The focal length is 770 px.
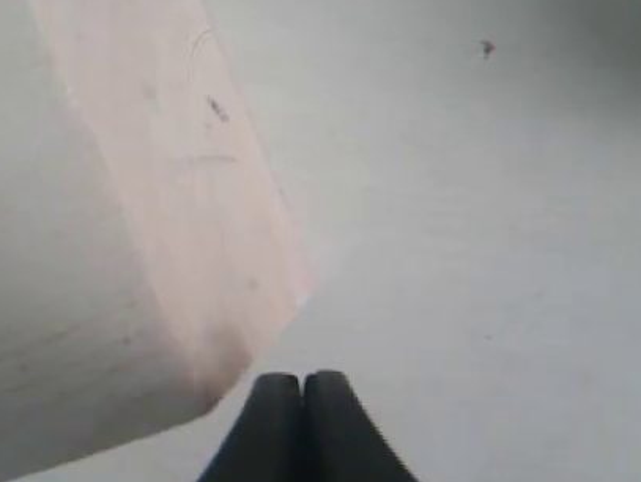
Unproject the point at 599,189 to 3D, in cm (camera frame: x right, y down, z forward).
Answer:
(6.1, -1.1, 17.3)

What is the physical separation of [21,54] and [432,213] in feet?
0.349

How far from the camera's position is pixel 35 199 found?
0.339ft

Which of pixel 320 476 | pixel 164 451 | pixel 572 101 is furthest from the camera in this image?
pixel 164 451

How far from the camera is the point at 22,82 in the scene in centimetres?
10.0

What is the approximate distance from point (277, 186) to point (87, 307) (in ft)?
0.291

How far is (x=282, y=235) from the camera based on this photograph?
183 mm

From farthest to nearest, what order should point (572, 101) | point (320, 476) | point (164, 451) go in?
point (164, 451)
point (572, 101)
point (320, 476)

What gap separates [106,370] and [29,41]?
0.045 meters

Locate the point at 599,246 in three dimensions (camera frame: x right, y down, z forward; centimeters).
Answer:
(6.2, 0.1, 17.6)

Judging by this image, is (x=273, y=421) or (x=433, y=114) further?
(x=433, y=114)

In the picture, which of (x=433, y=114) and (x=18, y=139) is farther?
(x=433, y=114)

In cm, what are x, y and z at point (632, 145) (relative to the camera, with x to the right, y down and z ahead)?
(6.7, -2.1, 17.0)

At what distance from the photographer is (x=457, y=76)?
0.573ft

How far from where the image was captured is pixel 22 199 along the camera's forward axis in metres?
0.103

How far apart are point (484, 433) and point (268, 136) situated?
0.289 feet

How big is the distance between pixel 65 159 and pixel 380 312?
0.341 ft

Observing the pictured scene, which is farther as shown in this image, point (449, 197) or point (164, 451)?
point (164, 451)

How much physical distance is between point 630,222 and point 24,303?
12.8 centimetres

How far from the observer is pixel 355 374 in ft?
0.636

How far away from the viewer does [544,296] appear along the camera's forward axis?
0.180 metres

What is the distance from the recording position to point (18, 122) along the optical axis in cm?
10.1

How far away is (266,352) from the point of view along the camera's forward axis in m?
0.198
